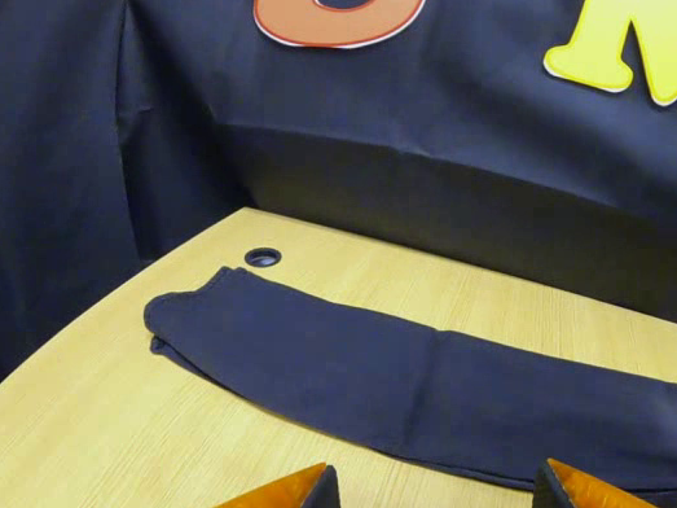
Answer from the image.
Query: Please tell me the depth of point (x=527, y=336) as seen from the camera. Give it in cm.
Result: 50 cm
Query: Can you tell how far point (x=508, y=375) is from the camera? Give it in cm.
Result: 42 cm
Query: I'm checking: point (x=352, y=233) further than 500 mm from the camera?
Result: yes
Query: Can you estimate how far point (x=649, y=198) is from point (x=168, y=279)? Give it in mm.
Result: 696 mm
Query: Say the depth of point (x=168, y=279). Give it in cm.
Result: 58 cm
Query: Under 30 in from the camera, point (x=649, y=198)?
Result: yes
